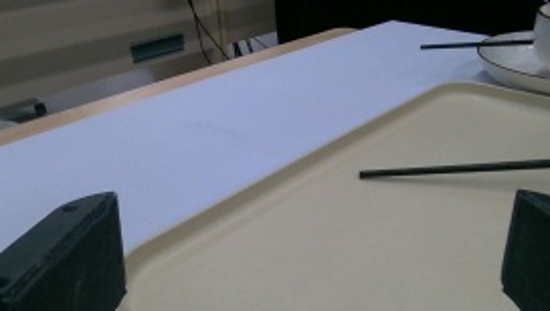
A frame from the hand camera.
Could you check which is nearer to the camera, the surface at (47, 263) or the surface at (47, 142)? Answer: In the comparison between the surface at (47, 263) and the surface at (47, 142), the closer to the camera is the surface at (47, 263).
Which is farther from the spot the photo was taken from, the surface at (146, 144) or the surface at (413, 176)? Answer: From the camera's viewpoint, the farther of the surface at (146, 144) and the surface at (413, 176) is the surface at (146, 144).
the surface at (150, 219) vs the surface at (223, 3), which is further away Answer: Given the surface at (150, 219) and the surface at (223, 3), the farther one from the lens is the surface at (223, 3).
